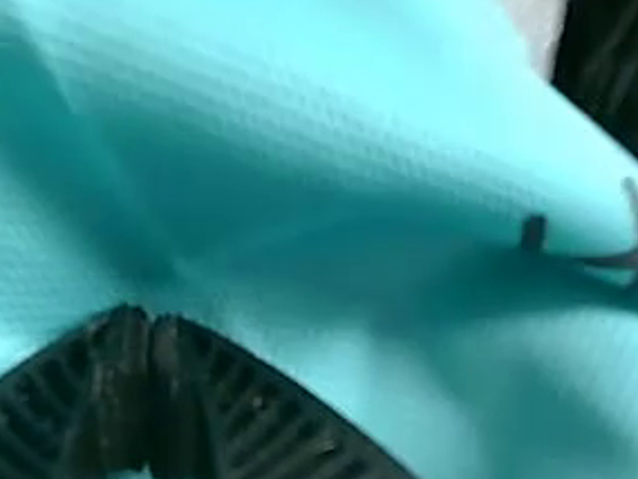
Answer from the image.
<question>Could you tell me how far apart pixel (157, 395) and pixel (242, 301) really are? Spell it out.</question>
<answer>One inch</answer>
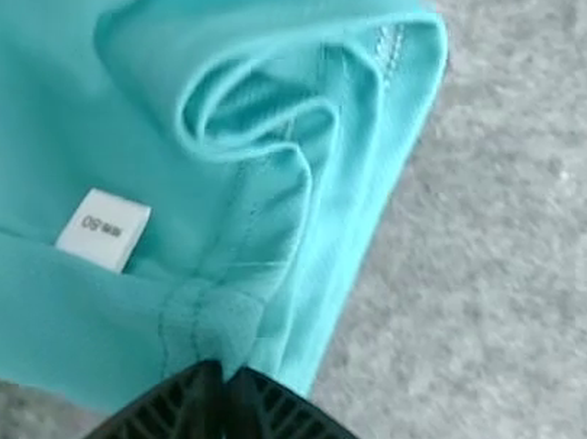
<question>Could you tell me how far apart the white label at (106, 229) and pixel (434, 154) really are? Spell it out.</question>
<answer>Three inches</answer>
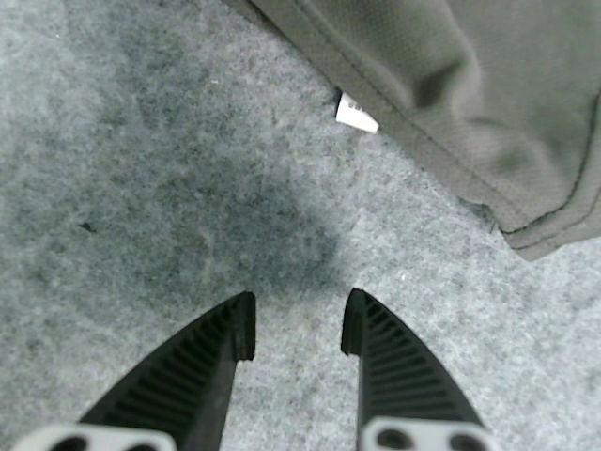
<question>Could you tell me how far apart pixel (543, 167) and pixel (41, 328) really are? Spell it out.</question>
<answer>Seven inches</answer>
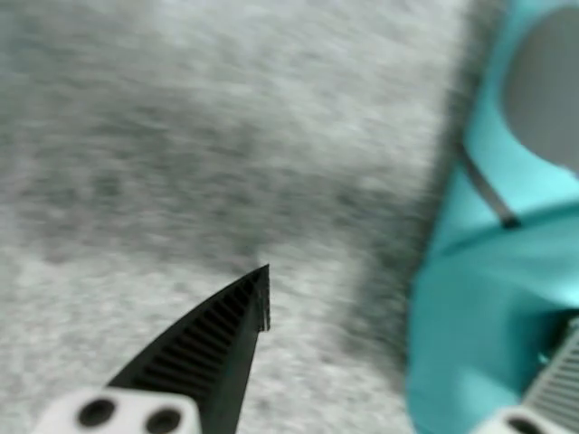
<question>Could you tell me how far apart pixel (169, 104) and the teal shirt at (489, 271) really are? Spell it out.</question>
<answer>Four inches</answer>
